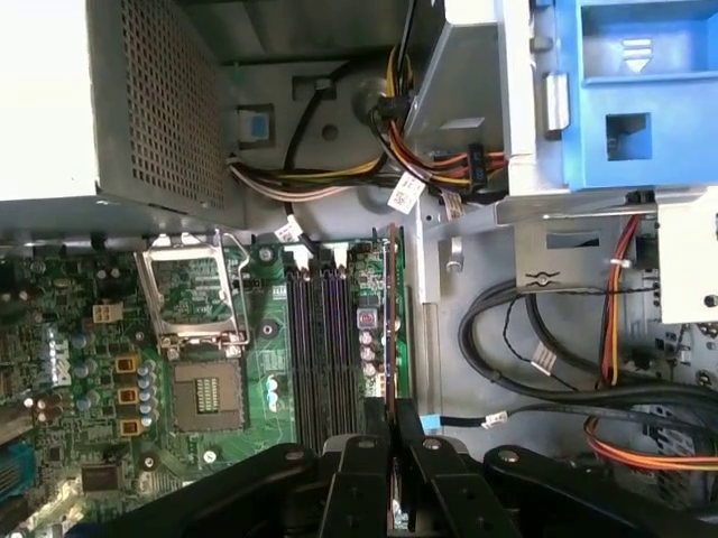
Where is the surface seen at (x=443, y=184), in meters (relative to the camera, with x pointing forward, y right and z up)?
(0.230, 0.043, 0.047)

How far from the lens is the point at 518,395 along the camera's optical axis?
27.1 cm

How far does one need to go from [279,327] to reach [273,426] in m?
0.058

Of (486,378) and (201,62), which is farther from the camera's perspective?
(486,378)

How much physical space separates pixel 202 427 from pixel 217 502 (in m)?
0.187

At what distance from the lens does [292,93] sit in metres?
0.262

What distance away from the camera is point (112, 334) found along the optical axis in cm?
25.6

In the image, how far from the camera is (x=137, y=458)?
0.259 metres

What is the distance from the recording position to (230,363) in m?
0.255

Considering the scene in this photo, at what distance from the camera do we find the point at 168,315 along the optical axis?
0.255 m

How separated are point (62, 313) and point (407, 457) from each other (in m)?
0.233

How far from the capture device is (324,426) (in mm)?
254

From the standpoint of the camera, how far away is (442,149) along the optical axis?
0.236 meters

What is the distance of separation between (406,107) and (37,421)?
271 millimetres

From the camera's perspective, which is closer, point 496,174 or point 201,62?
point 201,62

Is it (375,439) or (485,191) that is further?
(485,191)

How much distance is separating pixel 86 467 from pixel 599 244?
308 millimetres

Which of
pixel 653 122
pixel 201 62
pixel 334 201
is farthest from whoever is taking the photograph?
pixel 334 201

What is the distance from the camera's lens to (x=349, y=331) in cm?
25.1

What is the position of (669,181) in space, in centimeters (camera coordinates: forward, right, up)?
(10.3, 7.3, 2.2)

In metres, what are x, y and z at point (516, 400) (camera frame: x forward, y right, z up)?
(0.271, 0.096, -0.078)

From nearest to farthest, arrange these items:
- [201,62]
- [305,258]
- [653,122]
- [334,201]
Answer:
[653,122], [201,62], [305,258], [334,201]

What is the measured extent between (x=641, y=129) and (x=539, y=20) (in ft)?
0.120
